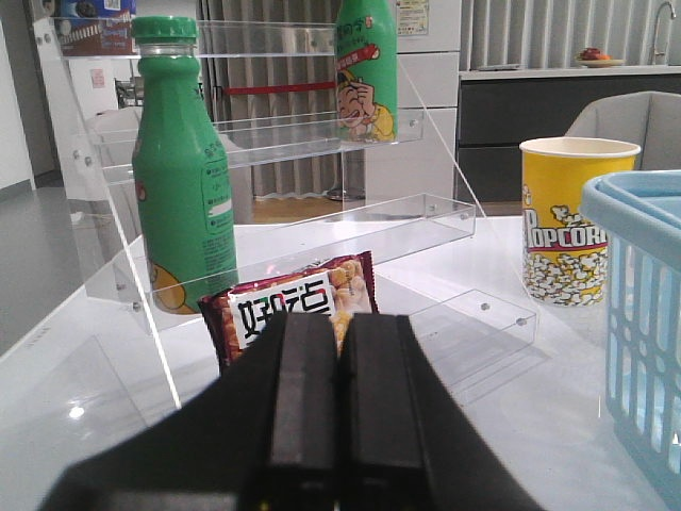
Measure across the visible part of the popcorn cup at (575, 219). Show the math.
Real size ≈ 20.0 cm
Edges: (571, 306), (580, 137)
Apparent size = sqrt((580 - 571)^2 + (306 - 137)^2) = 169 px
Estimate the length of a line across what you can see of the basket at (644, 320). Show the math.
Real size ≈ 20.2 cm
Edges: (630, 171), (630, 454)
Apparent size = 454 - 171 = 283 px
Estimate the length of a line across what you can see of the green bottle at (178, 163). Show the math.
Real size ≈ 6.4 cm
Edges: (133, 169), (227, 157)
Apparent size = sqrt((227 - 133)^2 + (169 - 157)^2) = 95 px
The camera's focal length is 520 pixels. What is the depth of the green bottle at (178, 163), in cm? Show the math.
Distance from the camera = focal length * real size / apparent size = 520 * 6.4 / 95 = 35.0 cm
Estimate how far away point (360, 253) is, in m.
0.422
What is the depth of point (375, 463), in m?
0.069
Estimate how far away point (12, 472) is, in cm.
37.6
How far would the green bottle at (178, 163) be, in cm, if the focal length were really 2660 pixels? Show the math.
Distance from the camera = focal length * real size / apparent size = 2660 * 6.4 / 95 = 179.2 cm
